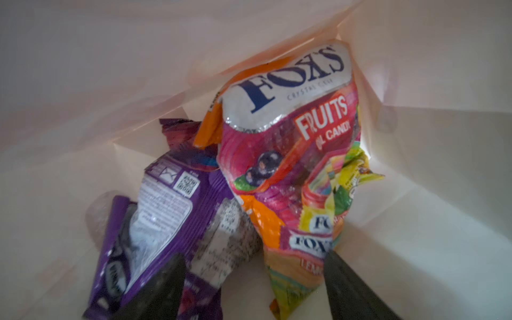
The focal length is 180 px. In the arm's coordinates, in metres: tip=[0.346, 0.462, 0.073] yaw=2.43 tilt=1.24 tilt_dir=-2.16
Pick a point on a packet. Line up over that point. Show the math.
Packet: at (187, 217)
Where the gripper would land: (265, 269)
Gap right in the image: about -0.034 m
Gap up in the image: about 0.020 m
Image right, in the arm's axes = (cos(yaw), sin(yaw)) = (cos(2.43), sin(2.43)) = (-0.757, 0.653)
Image up, in the arm's axes = (-sin(yaw), cos(yaw)) = (-0.653, -0.757)
Move = gap right * image right + gap up * image up = -0.034 * (-0.757, 0.653) + 0.020 * (-0.653, -0.757) = (0.013, -0.037) m
Target = tip + move = (0.346, 0.462) + (0.013, -0.037) = (0.359, 0.425) m
Distance to move = sqrt(0.013^2 + (-0.037)^2) = 0.039 m
Lined up to begin with (within 0.02 m)? 0.039 >= 0.02, so no
